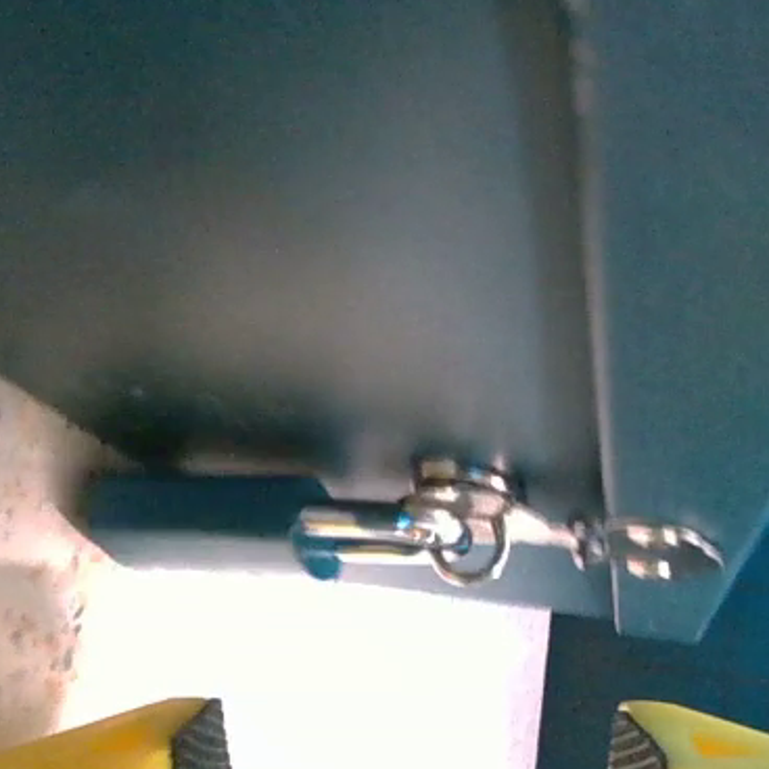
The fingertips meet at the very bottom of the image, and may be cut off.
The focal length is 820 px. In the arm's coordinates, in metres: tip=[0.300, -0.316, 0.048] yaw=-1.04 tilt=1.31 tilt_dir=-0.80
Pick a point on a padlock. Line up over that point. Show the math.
Padlock: pixel (402, 533)
Going straight down, the gripper lands at: (113, 690)
Gap right in the image ≈ -0.004 m
Gap up in the image ≈ 0.027 m
Image right, in the arm's axes = (cos(yaw), sin(yaw)) = (cos(-1.04), sin(-1.04)) = (0.506, -0.862)
Image up, in the arm's axes = (-sin(yaw), cos(yaw)) = (0.862, 0.506)
Move = gap right × image right + gap up × image up = -0.004 × (0.506, -0.862) + 0.027 × (0.862, 0.506) = (0.021, 0.017) m
New position = tip + move = (0.300, -0.316) + (0.021, 0.017) = (0.321, -0.299) m
Distance to move = √(0.021² + 0.017²) = 0.027 m
Lined up to begin with (within 0.02 m)? 0.027 ≥ 0.02, so no
